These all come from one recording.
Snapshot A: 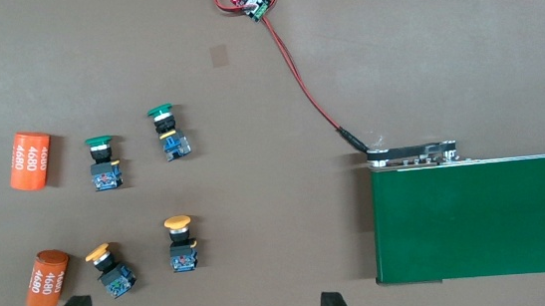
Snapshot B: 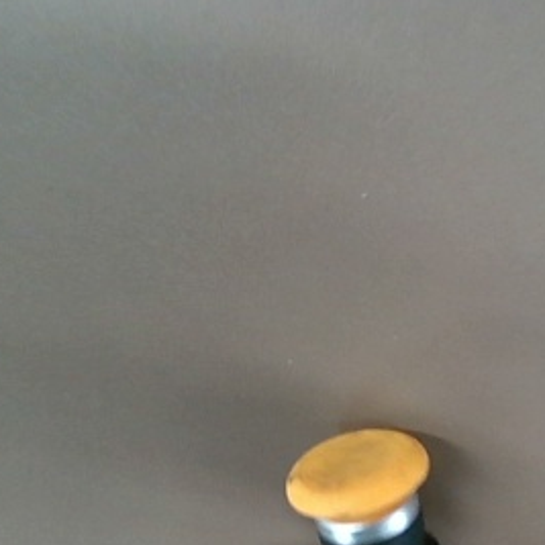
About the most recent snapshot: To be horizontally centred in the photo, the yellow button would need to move left.
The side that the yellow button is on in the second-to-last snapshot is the left.
